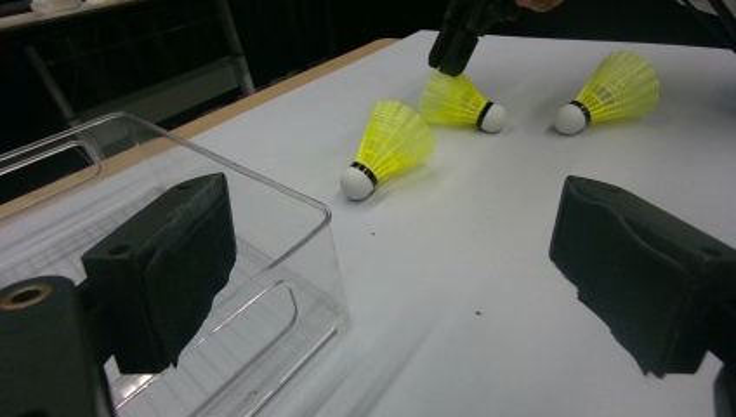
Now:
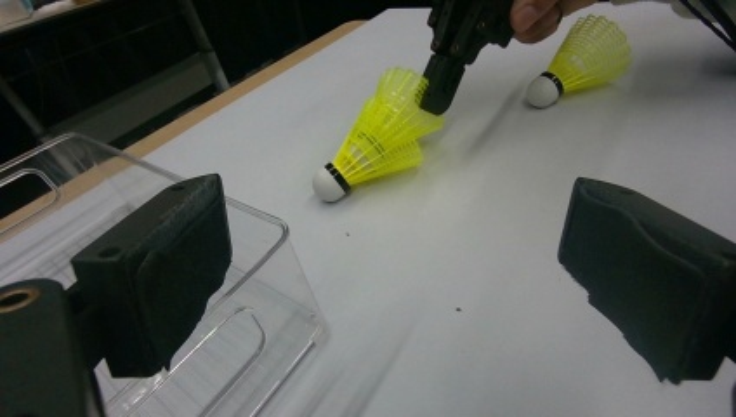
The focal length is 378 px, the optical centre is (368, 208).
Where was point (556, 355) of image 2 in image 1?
[572, 364]
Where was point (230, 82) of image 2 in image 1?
[255, 87]
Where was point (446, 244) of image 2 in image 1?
[469, 251]
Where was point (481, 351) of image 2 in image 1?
[499, 353]
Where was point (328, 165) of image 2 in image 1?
[355, 164]
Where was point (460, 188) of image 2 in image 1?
[485, 201]
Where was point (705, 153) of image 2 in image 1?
[728, 191]
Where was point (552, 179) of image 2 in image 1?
hidden
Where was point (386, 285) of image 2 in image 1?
[408, 284]
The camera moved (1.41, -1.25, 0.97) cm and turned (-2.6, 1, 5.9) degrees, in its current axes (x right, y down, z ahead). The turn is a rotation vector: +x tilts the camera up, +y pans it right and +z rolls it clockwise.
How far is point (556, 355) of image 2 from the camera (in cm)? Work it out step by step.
Match in image 1: (572, 364)
Lens distortion: small
Corrected for the turn = (572, 364) rotated by (2.6, -1, -5.9) degrees = (574, 322)
Shift in y = 322 − 355 = -33 px
Pixels from centre = 322 − 208 = 114 px
Depth = (focal length × move down − pixels from centre × move ahead) / shift = (378 × (-1.25) − 114 × 0.97) / (-33) = (-472.5 − 110.58) / (-33) = -583.08 / (-33) = 17.7 cm
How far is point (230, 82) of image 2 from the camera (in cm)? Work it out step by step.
Match in image 1: (255, 87)
Lens distortion: small
Corrected for the turn = (255, 87) rotated by (2.6, -1, -5.9) degrees = (233, 80)
Shift in x = 233 − 230 = 3 px, too small to triangulate
Depth ≈ 187.7 cm
